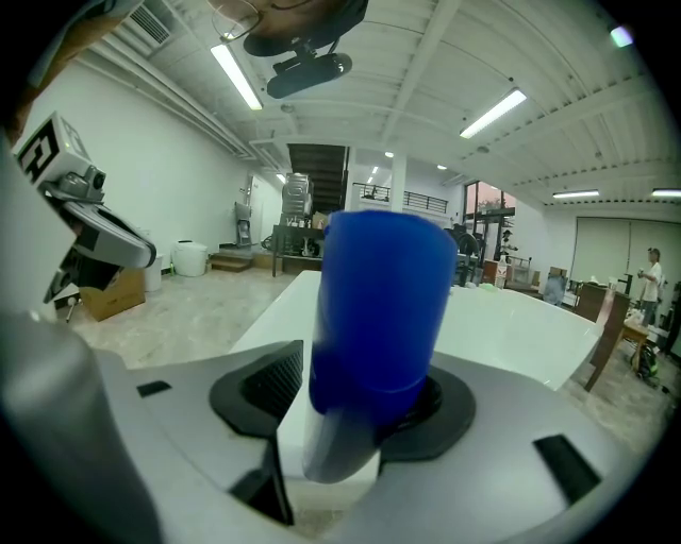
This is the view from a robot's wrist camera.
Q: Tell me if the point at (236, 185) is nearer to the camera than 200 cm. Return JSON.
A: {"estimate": false}
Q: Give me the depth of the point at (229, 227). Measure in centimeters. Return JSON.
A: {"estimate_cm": 343.1}
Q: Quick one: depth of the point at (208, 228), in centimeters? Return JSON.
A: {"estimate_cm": 271.5}
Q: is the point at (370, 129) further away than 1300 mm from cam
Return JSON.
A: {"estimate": true}
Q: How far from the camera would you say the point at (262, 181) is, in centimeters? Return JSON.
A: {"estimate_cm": 452.7}
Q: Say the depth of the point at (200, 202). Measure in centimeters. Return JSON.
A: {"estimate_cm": 236.8}
